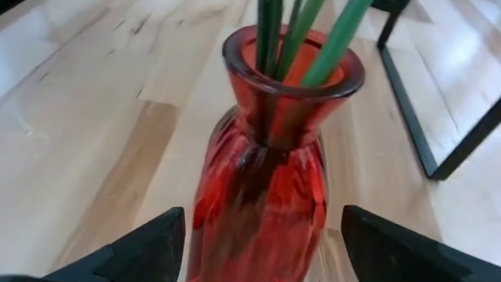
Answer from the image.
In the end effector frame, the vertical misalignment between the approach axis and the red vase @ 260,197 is 0.5 in up.
